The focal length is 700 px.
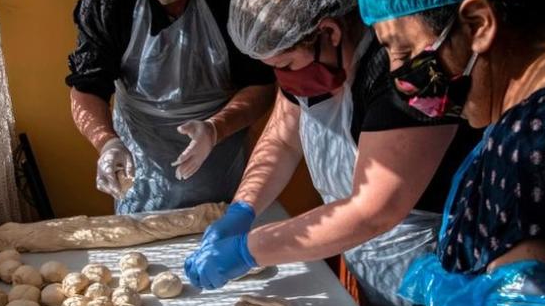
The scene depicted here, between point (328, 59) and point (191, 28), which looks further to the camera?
point (191, 28)

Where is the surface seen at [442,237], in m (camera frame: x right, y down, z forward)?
(0.26, 0.13, 1.07)

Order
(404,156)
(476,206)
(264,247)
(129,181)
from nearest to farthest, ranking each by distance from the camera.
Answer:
(476,206) → (404,156) → (264,247) → (129,181)

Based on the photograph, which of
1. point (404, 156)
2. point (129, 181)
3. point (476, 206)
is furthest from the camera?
point (129, 181)

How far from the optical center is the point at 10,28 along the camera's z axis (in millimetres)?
2804

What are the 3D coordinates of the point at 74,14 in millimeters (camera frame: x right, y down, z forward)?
(-596, -417, 2078)

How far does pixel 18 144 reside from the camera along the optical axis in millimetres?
2868

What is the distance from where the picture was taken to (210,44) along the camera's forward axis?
2.09 metres

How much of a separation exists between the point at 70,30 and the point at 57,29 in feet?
0.17

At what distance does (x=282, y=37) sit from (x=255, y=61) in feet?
2.42

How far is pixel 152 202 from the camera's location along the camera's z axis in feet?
7.61

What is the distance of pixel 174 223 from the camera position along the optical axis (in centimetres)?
201

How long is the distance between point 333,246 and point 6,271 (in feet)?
2.96

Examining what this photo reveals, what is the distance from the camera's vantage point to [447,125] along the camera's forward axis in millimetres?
1251

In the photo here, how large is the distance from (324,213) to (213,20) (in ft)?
2.82

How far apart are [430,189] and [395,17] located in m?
0.58

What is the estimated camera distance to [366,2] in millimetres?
1042

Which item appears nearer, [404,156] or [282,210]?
[404,156]

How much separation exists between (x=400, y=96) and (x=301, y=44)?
1.23ft

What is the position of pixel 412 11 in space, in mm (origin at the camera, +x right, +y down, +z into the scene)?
(193, -195, 968)

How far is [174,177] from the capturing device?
7.50ft

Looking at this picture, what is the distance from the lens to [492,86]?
3.13 ft

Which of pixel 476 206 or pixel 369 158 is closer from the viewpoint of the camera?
pixel 476 206
